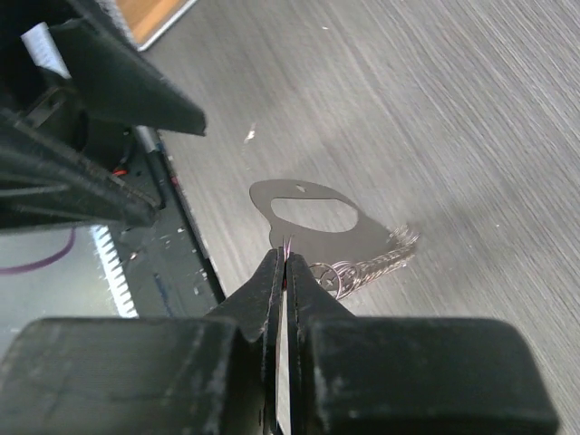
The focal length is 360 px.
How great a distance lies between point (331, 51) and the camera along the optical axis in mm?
339

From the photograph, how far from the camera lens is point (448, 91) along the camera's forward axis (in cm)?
29.7

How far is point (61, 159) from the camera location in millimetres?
137

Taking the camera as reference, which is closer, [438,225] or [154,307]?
[438,225]

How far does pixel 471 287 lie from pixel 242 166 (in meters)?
0.24

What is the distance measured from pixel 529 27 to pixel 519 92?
0.173ft

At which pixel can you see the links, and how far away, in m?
[376,262], 0.299 m

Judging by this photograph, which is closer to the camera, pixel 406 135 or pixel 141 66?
pixel 141 66

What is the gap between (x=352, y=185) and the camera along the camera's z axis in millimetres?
322

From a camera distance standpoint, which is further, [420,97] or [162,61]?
[162,61]

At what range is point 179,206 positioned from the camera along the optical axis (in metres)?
0.39

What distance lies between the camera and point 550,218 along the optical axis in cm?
26.4

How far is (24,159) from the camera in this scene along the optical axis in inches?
5.18

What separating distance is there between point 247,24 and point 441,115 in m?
0.23

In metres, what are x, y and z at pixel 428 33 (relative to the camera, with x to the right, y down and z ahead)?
(0.119, -0.161, 0.307)

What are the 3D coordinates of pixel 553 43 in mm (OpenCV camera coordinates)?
(203, -135, 272)

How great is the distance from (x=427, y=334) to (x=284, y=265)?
0.311 feet

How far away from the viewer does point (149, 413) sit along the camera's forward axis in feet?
0.10
